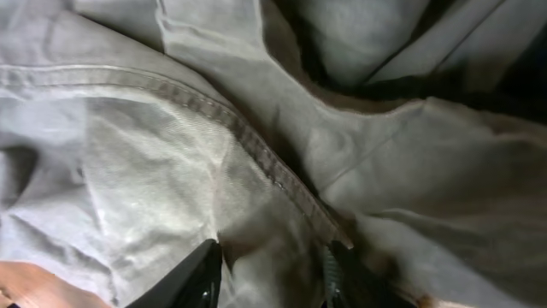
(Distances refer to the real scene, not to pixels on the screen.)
If I drew a straight line from point [39, 284] to point [157, 191], how long would it be?

23.2 inches

Calculate the distance from point [496, 287] to point [275, 186].

2.8 inches

Compare the depth of point [314, 288] and point [496, 287]; which is closer to the camera?

point [496, 287]

how far away is point [275, 186] from the camera in this shot

4.0 inches

Along the viewing direction, how far away is point [39, 284]?

20.1 inches

